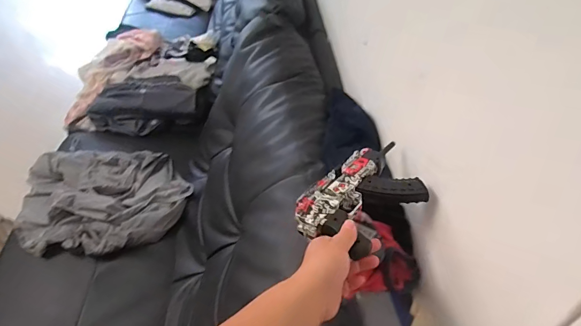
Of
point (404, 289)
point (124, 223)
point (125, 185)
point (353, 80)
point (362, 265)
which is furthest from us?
point (125, 185)

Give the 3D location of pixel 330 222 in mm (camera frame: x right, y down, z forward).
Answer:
(54, 79, 486)

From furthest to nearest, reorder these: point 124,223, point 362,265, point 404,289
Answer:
point 124,223
point 404,289
point 362,265

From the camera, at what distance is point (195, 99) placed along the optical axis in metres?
1.54

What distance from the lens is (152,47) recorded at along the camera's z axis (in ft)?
5.93

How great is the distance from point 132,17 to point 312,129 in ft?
7.11

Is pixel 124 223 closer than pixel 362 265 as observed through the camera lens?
No

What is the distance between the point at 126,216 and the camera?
1.15 m

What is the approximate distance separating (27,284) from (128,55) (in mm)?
1155

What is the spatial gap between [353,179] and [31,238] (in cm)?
108.4

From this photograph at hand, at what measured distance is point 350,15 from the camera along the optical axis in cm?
95.7

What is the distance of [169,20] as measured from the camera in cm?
245.2

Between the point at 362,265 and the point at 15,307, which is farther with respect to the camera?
the point at 15,307

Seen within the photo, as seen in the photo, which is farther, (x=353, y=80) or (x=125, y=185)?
(x=125, y=185)

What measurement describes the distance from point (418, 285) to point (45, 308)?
3.251ft

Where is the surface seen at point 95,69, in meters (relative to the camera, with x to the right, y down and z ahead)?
(-0.933, -0.449, 1.745)

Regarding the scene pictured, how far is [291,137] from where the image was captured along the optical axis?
2.645 ft

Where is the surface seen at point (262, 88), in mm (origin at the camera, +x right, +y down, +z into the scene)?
(-73, -196, 967)

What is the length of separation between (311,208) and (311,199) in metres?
0.02

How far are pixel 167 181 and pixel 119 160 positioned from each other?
20.7 cm

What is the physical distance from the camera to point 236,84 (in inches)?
42.41

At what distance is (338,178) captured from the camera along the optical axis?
551 millimetres

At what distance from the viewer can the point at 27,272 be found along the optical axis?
1066 millimetres
